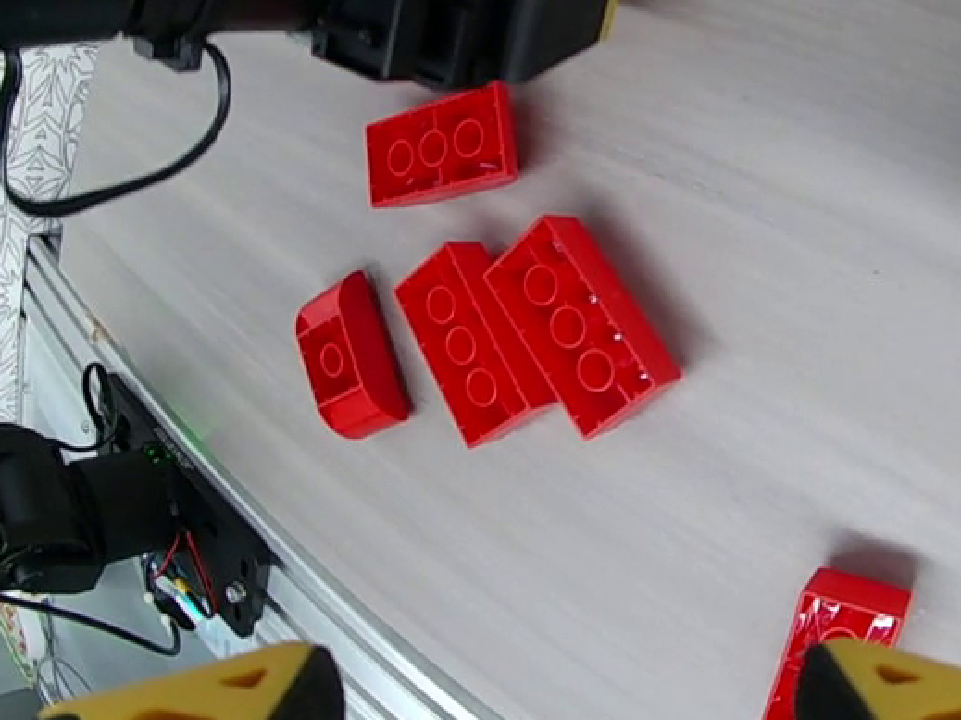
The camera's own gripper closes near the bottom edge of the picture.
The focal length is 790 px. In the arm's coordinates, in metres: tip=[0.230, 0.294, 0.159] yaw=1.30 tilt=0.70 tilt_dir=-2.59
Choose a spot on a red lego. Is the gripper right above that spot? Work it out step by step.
Red lego: pixel (604, 360)
Spot straight below the gripper: (861, 450)
Error right in the image ≈ -0.074 m
Error up in the image ≈ 0.026 m
Image right, in the arm's axes = (cos(yaw), sin(yaw)) = (cos(1.30), sin(1.30)) = (0.267, 0.964)
Image up, in the arm's axes = (-sin(yaw), cos(yaw)) = (-0.964, 0.267)
Move = error right × image right + error up × image up = -0.074 × (0.267, 0.964) + 0.026 × (-0.964, 0.267) = (-0.045, -0.064) m
Goal = tip + move = (0.230, 0.294) + (-0.045, -0.064) = (0.185, 0.230) m
Distance to move = √((-0.045)² + (-0.064)²) = 0.078 m
Lined up (within 0.02 m)? 0.078 ≥ 0.02, so no
